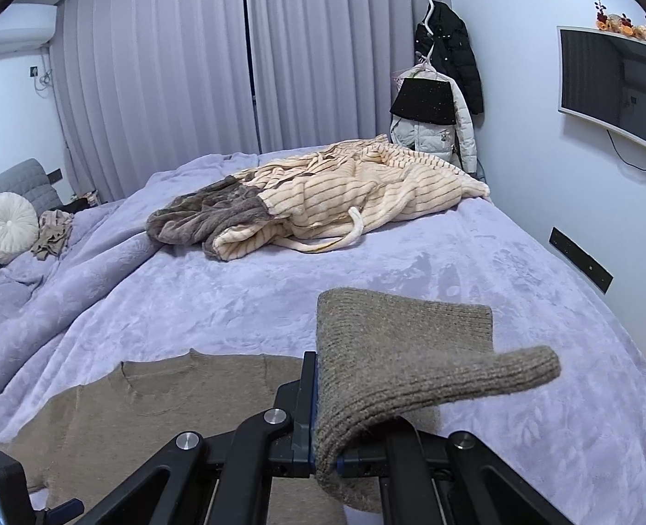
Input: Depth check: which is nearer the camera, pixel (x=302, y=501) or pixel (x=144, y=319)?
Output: Pixel (x=302, y=501).
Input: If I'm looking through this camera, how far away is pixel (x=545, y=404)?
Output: 22.2 cm.
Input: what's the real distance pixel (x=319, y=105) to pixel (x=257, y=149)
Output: 46.2 cm.
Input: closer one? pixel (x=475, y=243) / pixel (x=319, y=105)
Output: Pixel (x=475, y=243).
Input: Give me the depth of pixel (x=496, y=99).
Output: 122.0 cm.
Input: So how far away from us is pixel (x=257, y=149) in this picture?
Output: 162.9 cm.
